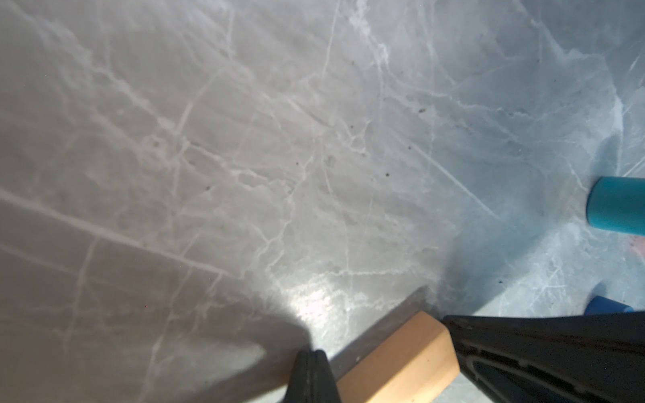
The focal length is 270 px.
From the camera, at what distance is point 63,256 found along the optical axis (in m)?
0.061

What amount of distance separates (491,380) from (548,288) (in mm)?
90

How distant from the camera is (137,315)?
70mm

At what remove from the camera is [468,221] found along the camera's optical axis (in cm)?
12.3

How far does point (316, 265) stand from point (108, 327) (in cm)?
6.0

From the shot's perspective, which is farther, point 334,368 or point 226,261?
point 334,368

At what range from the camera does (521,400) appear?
0.102 m

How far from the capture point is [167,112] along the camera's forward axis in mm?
67

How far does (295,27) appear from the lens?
78mm

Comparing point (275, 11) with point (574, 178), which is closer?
point (275, 11)

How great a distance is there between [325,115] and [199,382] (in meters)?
0.087

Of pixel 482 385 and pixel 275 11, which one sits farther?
pixel 482 385

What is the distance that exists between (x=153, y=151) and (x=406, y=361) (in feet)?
0.345

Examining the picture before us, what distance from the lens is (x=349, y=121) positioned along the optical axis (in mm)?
90

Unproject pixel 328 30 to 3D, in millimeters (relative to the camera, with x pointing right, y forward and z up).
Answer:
(2, 83, 48)

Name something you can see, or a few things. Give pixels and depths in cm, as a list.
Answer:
- bar (398, 376): 9.7 cm

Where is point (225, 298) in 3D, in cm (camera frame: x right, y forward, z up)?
(-3.0, 8.0, -2.8)

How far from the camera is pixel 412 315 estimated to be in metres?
0.116
